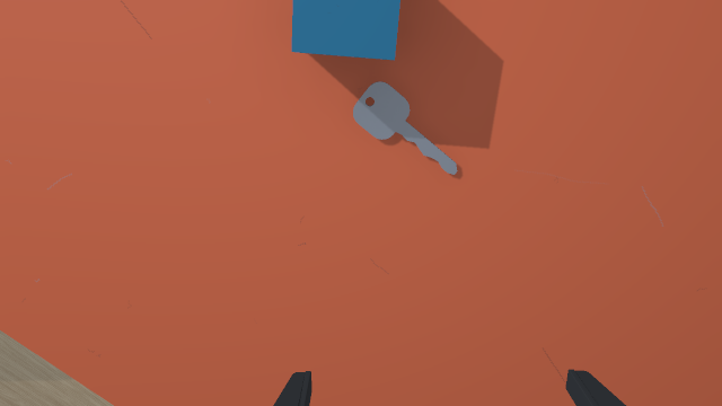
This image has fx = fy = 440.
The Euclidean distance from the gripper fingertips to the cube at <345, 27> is 12 centimetres.
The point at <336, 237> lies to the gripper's left.
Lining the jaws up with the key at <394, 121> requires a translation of 0 centimetres to the left and 4 centimetres up.
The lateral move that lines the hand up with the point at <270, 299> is 7 centimetres to the left.
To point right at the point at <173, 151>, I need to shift 11 centimetres to the left and 2 centimetres up.
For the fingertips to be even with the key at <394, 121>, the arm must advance 12 centimetres.
